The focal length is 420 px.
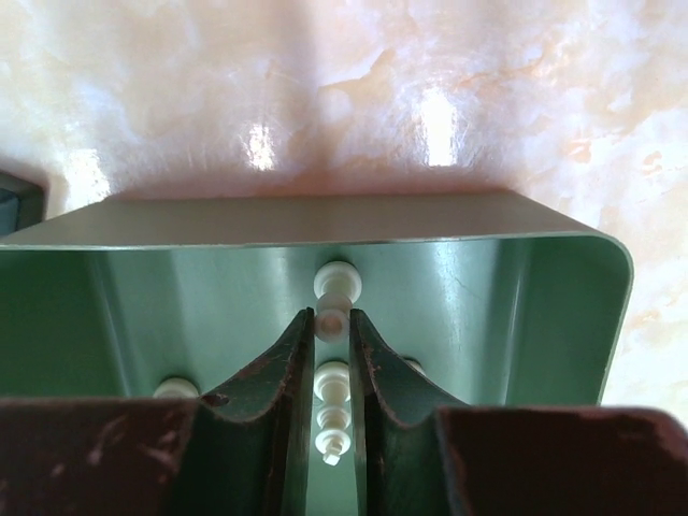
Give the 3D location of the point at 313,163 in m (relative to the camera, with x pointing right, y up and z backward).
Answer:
(-0.011, 0.036, -0.157)

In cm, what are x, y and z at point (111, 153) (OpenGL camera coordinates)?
(-8.7, 4.0, -15.5)

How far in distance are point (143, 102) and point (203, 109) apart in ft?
0.071

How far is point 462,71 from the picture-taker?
14.6cm

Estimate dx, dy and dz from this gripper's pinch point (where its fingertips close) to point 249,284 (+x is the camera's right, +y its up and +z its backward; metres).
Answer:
(-0.035, 0.011, -0.024)

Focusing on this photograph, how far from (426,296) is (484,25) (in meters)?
0.101

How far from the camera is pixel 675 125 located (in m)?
0.153

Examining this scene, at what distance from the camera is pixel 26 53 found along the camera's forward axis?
0.144 m

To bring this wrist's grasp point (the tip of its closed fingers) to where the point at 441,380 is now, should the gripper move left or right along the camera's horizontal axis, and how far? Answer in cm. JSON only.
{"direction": "right", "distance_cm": 4.8}

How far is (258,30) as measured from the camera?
0.142 metres

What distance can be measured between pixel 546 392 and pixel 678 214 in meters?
0.089

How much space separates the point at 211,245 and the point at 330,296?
53 millimetres

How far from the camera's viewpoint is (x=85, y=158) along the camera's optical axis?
0.156m

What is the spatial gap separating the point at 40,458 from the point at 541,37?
6.70 inches

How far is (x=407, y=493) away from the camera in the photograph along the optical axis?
0.049 meters

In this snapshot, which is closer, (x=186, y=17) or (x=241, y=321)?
(x=186, y=17)

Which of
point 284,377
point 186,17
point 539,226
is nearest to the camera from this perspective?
point 284,377

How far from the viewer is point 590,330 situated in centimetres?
12.7

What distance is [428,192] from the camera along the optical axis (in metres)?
0.161

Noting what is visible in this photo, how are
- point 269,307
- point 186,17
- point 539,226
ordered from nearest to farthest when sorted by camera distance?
point 539,226 < point 186,17 < point 269,307

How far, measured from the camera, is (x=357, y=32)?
0.142m

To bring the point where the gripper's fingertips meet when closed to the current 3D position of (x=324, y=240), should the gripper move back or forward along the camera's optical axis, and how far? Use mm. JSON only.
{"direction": "back", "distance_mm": 42}

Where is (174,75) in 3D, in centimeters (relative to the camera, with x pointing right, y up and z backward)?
(-5.9, 6.5, -14.6)

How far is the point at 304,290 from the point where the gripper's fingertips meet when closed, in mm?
30

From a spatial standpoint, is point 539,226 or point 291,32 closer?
point 539,226

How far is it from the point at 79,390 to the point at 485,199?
16.8 centimetres

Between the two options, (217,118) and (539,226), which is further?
(217,118)
